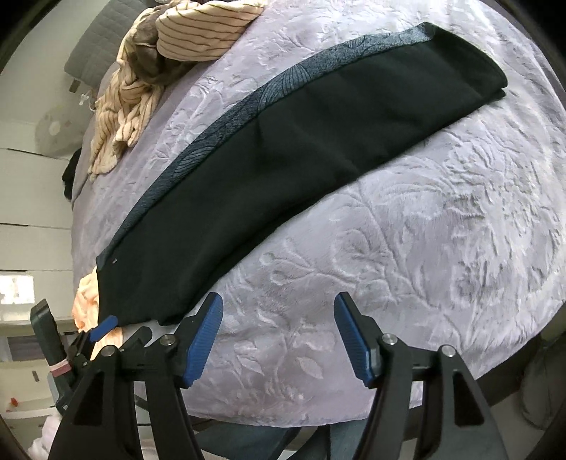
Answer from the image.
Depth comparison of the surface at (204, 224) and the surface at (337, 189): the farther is the surface at (204, 224).
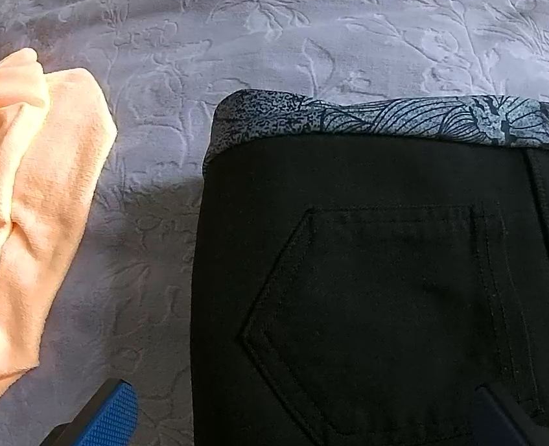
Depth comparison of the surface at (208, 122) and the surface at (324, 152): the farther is the surface at (208, 122).
